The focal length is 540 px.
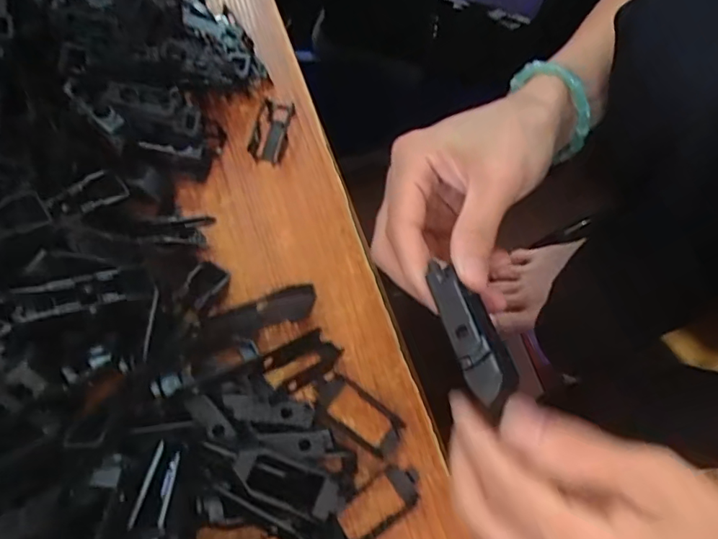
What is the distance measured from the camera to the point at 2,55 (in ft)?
0.906

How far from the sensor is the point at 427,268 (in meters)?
0.238

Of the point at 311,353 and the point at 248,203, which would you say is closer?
the point at 311,353

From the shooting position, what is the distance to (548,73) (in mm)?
279

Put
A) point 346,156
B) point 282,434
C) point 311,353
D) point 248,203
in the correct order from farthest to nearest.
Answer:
point 346,156, point 248,203, point 311,353, point 282,434

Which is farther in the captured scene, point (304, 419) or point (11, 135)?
point (11, 135)

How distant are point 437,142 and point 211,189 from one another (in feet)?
0.458

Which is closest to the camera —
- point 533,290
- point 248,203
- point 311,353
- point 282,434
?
point 282,434

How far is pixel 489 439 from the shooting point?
20.2cm

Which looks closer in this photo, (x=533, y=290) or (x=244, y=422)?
(x=244, y=422)

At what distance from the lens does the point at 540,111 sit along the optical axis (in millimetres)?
255

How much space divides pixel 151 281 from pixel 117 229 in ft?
0.121

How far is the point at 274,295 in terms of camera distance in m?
0.286

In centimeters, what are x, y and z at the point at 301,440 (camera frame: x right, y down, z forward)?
(-2.7, 8.1, 25.4)

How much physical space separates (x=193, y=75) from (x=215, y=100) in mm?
20

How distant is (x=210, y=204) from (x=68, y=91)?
3.61 inches

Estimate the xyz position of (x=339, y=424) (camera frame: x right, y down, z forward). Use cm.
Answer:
(-1.0, 7.9, 27.4)

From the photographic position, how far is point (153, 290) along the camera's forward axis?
0.893ft

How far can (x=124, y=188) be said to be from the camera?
0.291 metres

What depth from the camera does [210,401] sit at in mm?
261

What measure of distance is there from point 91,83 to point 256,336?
16.1 cm

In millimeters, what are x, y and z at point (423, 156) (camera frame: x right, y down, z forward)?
(29, -51, 244)

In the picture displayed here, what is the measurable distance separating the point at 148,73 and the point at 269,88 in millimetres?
69
